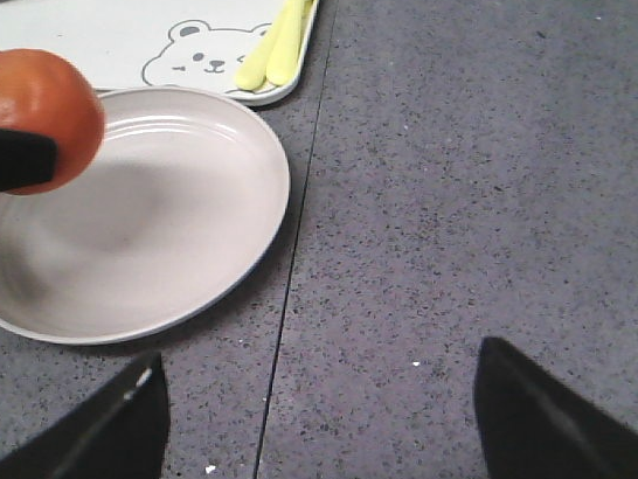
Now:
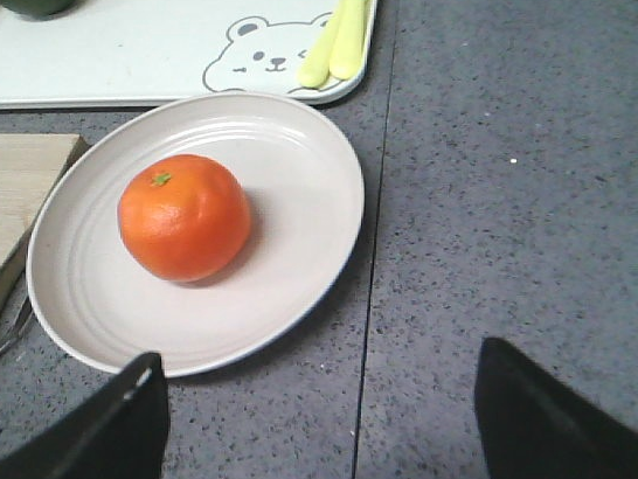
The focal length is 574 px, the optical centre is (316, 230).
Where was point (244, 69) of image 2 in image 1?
[184, 68]
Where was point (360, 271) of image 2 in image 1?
[282, 258]
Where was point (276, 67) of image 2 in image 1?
[215, 68]
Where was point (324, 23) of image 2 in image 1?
[263, 33]
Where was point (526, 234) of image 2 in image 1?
[431, 232]
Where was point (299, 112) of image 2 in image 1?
[234, 111]
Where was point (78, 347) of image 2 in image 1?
[0, 315]
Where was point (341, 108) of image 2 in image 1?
[275, 111]
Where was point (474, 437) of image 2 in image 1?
[372, 402]
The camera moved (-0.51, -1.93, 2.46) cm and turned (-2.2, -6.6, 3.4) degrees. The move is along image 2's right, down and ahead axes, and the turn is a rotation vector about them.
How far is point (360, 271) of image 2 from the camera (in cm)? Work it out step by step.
Match in image 1: (282, 258)
Lens distortion: small
With the camera's turn undone = (282, 258) rotated by (2.2, 6.6, -3.4) degrees = (349, 236)
Parallax in y = 236 − 271 = -35 px
Pixels from centre = 236 − 230 = 6 px
Depth = (focal length × move down − pixels from centre × move ahead) / parallax = (574 × (-1.93) − 6 × 2.46) / (-35) = (-1107.82 − 14.76) / (-35) = -1122.58 / (-35) = 32.1 cm
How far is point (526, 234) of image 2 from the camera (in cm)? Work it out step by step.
Match in image 1: (431, 232)
Lens distortion: small
With the camera's turn undone = (431, 232) rotated by (2.2, 6.6, -3.4) degrees = (501, 201)
Parallax in y = 201 − 234 = -33 px
Pixels from centre = 201 − 230 = -29 px
Depth = (focal length × move down − pixels from centre × move ahead) / parallax = (574 × (-1.93) − (-29) × 2.46) / (-33) = (-1107.82 − (-71.34)) / (-33) = -1036.48 / (-33) = 31.4 cm
